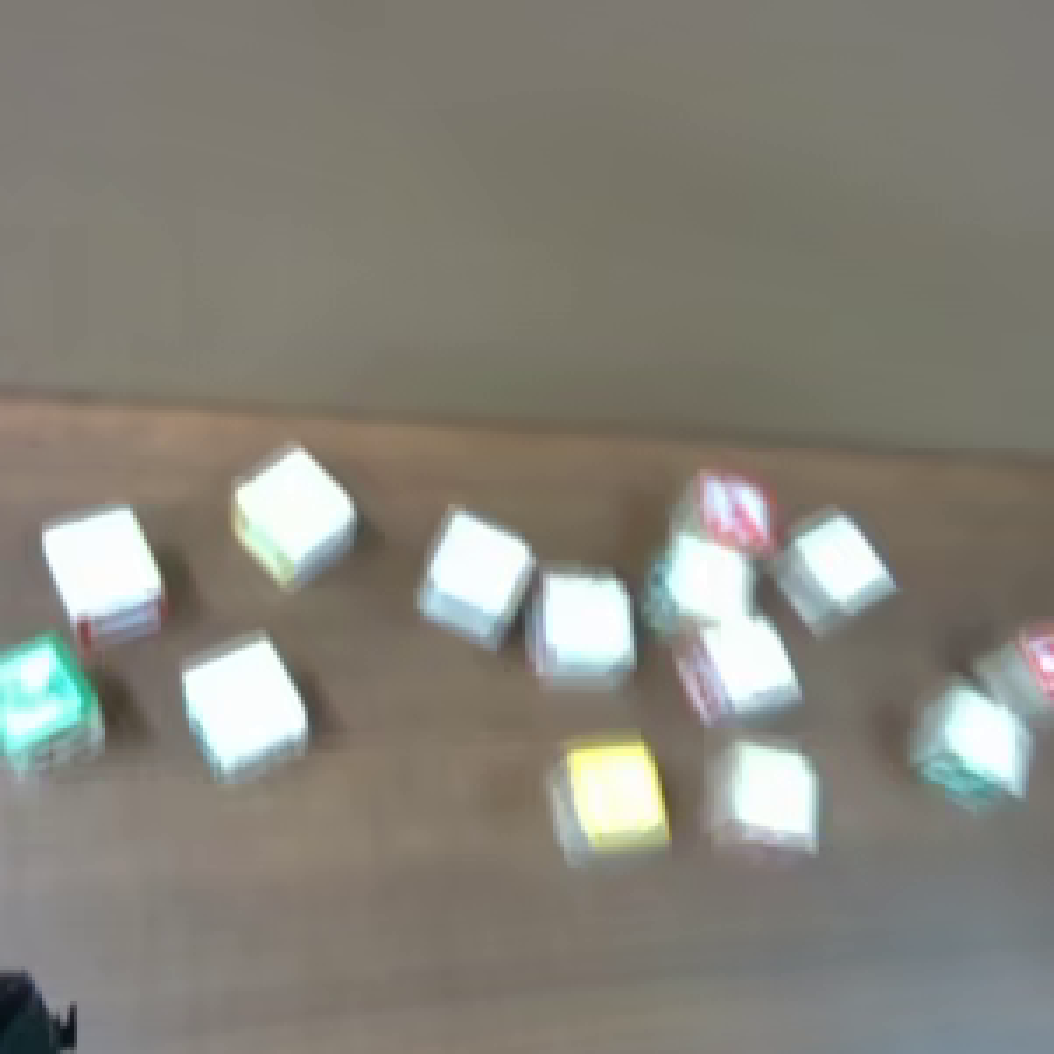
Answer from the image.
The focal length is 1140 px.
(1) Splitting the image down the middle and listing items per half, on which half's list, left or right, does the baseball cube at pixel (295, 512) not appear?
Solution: right
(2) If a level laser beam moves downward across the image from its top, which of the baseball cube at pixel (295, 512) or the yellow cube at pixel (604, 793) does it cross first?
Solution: the baseball cube
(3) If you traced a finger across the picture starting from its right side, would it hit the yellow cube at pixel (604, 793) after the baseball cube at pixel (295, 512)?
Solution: no
